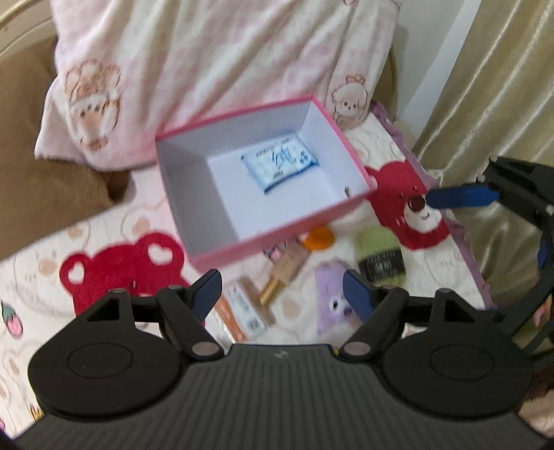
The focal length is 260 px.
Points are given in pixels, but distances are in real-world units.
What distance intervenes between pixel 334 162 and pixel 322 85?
148 mm

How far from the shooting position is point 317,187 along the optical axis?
477 millimetres

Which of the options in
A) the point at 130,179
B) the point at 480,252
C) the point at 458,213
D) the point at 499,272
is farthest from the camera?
the point at 458,213

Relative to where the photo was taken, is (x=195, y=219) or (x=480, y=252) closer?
(x=195, y=219)

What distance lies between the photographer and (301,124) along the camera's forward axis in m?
0.488

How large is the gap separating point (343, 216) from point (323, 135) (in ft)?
0.485

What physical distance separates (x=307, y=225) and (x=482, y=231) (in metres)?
0.701

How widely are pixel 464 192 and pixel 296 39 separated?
0.358m

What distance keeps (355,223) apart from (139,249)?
0.382m

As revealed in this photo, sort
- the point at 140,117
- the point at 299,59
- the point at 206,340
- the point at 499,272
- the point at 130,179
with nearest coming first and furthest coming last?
the point at 206,340 → the point at 140,117 → the point at 299,59 → the point at 130,179 → the point at 499,272

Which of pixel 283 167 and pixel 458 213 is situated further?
pixel 458 213

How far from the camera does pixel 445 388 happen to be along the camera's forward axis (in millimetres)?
38

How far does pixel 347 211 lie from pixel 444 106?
0.566 m

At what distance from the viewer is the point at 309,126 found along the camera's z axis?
47.4 cm

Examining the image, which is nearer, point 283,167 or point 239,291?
point 239,291

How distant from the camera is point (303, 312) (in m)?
0.391

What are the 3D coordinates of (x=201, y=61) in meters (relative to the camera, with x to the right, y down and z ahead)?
(-0.117, -0.234, 0.329)

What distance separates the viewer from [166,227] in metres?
0.412

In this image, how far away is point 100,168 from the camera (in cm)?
36.3

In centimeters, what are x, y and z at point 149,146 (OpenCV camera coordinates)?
(-21.6, -11.6, 38.3)

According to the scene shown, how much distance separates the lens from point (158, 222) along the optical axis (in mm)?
412

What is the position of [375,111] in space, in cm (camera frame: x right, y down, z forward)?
(23.9, -26.2, 58.1)

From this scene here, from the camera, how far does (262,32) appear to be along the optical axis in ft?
1.071
